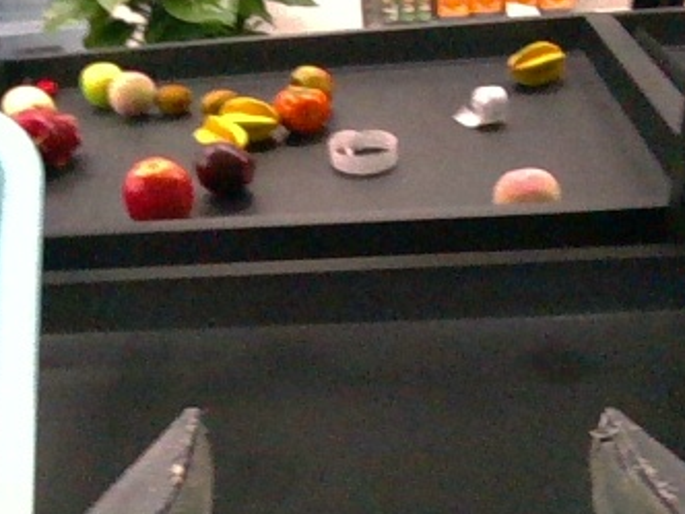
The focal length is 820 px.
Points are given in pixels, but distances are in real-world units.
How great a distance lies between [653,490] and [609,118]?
129.0cm

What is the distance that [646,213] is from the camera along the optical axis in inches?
36.35

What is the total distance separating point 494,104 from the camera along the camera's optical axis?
1.291m

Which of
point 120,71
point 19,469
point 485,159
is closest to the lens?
point 19,469

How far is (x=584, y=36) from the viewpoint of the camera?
60.43 inches

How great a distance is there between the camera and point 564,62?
141.3 centimetres

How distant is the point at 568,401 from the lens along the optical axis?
0.763 m

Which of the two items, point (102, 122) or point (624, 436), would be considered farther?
point (102, 122)

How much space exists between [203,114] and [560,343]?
0.813m

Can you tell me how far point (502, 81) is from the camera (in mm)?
1445

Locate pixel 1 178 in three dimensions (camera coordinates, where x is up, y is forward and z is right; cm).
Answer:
(3.7, 38.5, -16.2)

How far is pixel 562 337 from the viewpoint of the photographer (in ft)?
2.749

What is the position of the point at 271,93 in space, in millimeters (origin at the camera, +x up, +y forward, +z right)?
(295, 1480, -129)

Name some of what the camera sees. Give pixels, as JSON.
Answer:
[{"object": "raised back counter", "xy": [582, 184]}]

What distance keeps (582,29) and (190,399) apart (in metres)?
1.108

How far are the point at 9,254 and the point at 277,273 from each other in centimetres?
50.3

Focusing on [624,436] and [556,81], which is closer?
[624,436]

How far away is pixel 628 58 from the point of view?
4.395ft
